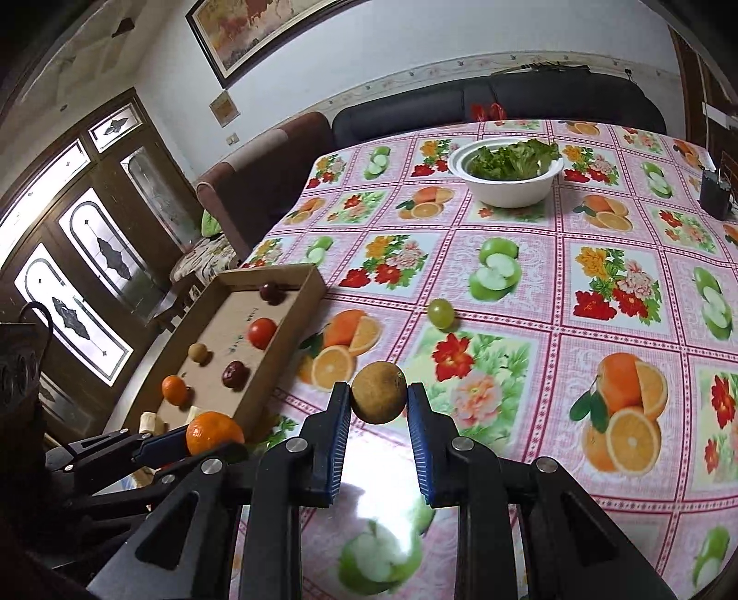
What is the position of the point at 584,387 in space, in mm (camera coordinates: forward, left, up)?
(152, -142, -47)

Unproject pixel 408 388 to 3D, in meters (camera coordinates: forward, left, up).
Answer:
(0.118, -0.014, -0.030)

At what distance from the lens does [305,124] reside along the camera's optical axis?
1439 millimetres

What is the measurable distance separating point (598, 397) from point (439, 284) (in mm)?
174

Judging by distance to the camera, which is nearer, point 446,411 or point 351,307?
point 446,411

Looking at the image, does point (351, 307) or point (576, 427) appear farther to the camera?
point (351, 307)

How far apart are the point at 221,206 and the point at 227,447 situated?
1.374m

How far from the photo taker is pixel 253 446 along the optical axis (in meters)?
0.215

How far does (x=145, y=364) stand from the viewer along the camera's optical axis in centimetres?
218.1

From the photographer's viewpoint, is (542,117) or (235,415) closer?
(235,415)

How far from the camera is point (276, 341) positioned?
0.244m

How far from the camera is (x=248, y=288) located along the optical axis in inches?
14.97

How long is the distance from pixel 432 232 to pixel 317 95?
1869 mm

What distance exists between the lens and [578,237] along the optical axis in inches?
9.15

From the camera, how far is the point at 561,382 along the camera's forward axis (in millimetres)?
162

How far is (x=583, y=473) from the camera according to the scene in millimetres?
118

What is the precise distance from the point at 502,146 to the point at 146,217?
10.795 feet

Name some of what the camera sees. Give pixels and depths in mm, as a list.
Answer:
- round brown-green fruit (378,393): 113 mm
